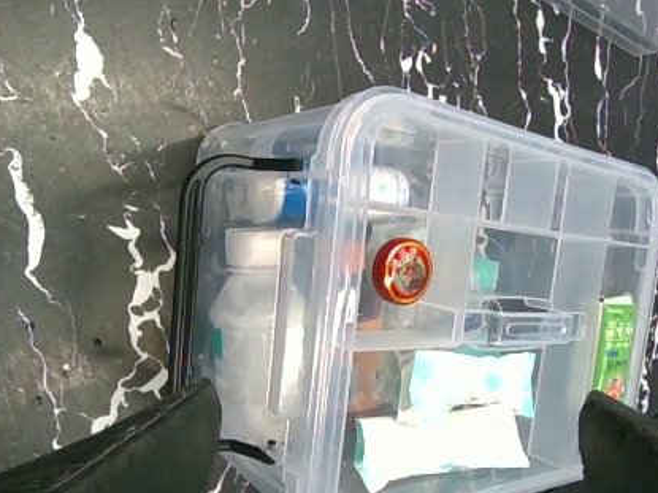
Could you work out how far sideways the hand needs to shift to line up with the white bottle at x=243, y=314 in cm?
Left: 7.1 cm
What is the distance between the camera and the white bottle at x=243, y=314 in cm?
Approximately 28.1 cm
